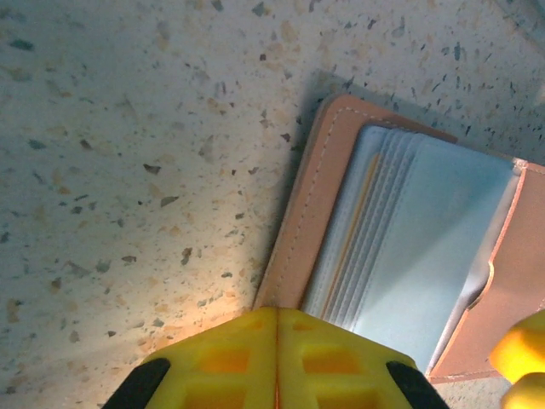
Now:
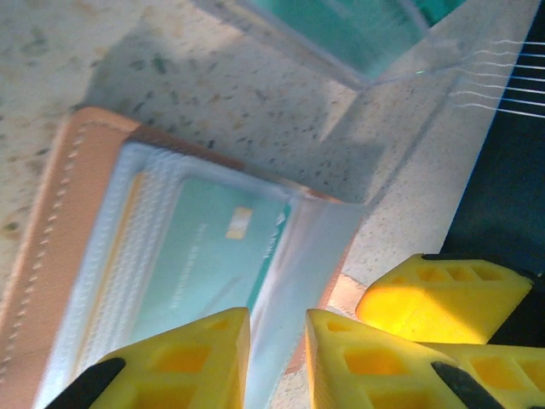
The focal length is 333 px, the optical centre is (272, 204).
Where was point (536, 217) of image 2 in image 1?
out of view
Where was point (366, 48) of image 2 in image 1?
out of view
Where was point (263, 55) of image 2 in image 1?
[524, 49]
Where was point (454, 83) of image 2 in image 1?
out of view
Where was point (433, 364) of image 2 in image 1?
on the gripper
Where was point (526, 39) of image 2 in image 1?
out of view
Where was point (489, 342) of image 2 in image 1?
out of view
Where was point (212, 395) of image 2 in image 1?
on the gripper
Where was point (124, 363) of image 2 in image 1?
on the gripper
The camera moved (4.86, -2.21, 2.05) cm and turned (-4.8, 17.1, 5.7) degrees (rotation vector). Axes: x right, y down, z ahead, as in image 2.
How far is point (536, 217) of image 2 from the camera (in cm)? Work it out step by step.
Same point in image 1: out of view, so can't triangulate
Depth ≈ 53.6 cm
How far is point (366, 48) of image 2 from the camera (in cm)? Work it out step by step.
Same point in image 1: out of view, so can't triangulate
Depth ≈ 12.8 cm
